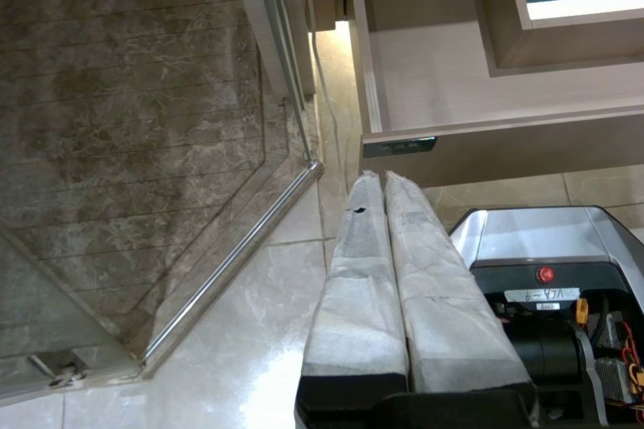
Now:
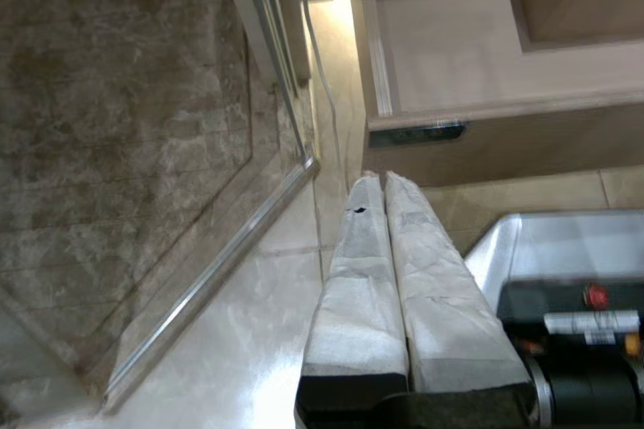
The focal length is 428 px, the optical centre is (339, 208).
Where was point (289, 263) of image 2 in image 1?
[297, 251]
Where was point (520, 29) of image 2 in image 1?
[488, 57]
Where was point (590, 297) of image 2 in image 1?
[541, 276]
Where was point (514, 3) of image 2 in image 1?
[483, 36]
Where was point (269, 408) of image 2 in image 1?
[280, 375]
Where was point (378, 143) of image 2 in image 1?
[370, 153]
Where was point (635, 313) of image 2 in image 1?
[576, 289]
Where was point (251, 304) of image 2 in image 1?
[265, 287]
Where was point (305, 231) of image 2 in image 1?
[310, 225]
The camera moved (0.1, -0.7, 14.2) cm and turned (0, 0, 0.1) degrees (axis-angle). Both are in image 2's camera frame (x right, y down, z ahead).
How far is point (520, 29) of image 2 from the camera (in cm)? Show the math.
Same point in image 1: (488, 57)
Lens distortion: small
With the camera's turn undone = (488, 57) rotated by (0, 0, -0.1) degrees = (488, 57)
Shift in x = 488 - 520 = -32 px
Pixels from centre = 488 - 339 = 149 px
Depth = (focal length * move right - pixels from centre * move ahead) / shift = (428 * 0.1 - 149 * 14.2) / (-32) = (42.8 - 2115.8) / (-32) = -2073 / (-32) = 64.8 cm
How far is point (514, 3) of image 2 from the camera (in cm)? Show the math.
Same point in image 1: (483, 36)
Lens distortion: small
With the camera's turn undone = (483, 36) rotated by (0, 0, -0.1) degrees = (483, 36)
Shift in y = 36 - 3 = 33 px
Pixels from centre = 36 - 208 = -172 px
Depth = (focal length * move down - pixels from centre * move ahead) / shift = (428 * (-0.7) - (-172) * 14.2) / 33 = (-299.6 - (-2442.4)) / 33 = 2142.8 / 33 = 64.9 cm
